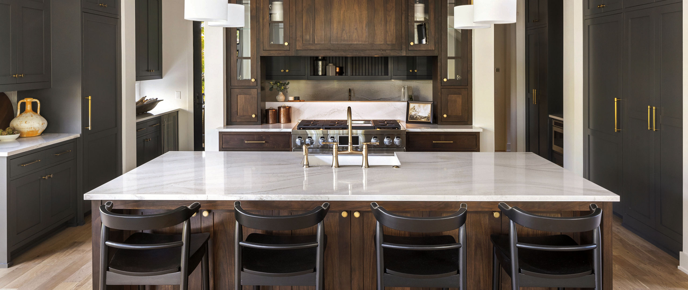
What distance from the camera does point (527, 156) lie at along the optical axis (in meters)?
3.23

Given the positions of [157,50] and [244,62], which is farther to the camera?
[157,50]

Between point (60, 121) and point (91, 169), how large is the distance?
487 millimetres

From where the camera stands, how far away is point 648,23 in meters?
3.67

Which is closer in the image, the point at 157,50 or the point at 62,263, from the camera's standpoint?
the point at 62,263

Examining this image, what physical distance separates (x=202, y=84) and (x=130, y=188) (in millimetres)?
4969

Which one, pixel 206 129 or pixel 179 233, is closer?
pixel 179 233

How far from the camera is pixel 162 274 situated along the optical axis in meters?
2.12

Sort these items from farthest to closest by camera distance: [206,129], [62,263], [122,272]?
[206,129], [62,263], [122,272]

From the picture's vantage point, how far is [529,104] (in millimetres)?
6477

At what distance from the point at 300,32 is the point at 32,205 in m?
2.84

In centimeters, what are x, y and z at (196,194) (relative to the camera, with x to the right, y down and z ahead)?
(-67, 23, 223)

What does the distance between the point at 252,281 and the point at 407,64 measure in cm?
393

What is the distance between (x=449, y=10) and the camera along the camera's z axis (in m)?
5.03

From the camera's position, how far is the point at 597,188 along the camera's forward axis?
2305mm

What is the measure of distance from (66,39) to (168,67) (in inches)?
108

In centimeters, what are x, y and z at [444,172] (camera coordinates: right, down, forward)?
(56, 15, 271)

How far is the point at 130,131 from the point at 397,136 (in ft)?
8.94

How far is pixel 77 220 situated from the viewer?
4.30m

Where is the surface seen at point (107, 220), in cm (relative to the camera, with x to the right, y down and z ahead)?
(-99, 32, 206)

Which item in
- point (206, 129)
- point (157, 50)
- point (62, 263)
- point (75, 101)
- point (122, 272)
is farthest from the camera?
point (157, 50)

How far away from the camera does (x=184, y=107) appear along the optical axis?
23.2ft

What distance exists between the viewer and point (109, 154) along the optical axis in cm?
471
